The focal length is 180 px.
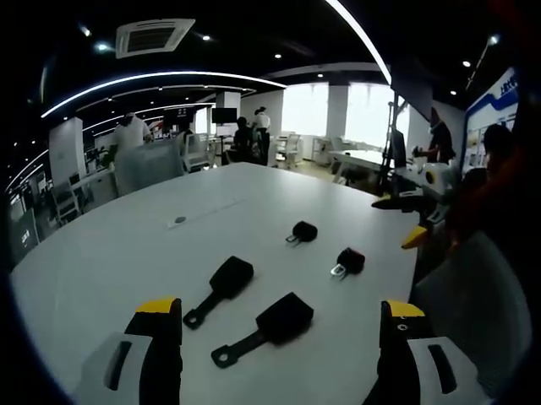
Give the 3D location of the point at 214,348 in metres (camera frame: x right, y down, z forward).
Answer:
(-0.091, 0.185, 0.188)

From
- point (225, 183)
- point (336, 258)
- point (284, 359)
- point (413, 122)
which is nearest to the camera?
point (284, 359)

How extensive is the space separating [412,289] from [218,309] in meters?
0.37

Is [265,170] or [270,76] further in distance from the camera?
[270,76]

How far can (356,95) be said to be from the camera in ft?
10.01

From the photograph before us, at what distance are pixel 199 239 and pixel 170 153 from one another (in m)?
0.84

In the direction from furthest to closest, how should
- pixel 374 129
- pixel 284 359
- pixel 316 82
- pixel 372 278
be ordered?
pixel 316 82
pixel 374 129
pixel 372 278
pixel 284 359

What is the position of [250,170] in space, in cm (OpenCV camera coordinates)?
(-16.5, -26.5, 100.5)

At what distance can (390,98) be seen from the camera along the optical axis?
2583 mm

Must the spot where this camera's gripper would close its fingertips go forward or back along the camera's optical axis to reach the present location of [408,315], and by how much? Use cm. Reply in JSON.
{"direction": "back", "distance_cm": 4.6}

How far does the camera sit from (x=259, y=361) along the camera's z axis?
0.585 ft

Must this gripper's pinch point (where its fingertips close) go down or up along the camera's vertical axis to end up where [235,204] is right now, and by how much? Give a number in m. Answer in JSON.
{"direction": "up", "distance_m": 0.099}

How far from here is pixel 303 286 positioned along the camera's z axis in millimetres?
301

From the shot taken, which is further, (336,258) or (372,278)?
(336,258)

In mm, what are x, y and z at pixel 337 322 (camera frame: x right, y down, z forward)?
(90, 164, 231)

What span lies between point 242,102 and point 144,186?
5664 millimetres

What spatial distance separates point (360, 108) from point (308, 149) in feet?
5.36

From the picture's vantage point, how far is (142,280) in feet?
0.91

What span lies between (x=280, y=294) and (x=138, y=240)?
420mm

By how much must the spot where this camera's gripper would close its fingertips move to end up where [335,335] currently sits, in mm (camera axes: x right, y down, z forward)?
(79, 116, 97)

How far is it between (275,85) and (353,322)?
18.168 feet

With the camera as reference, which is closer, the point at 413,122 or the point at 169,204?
the point at 169,204

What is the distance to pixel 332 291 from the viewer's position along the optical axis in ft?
0.94

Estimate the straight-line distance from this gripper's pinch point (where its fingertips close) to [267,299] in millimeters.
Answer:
180

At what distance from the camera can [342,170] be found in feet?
6.74

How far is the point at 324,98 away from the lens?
3.53 meters

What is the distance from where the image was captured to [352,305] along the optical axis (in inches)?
10.19
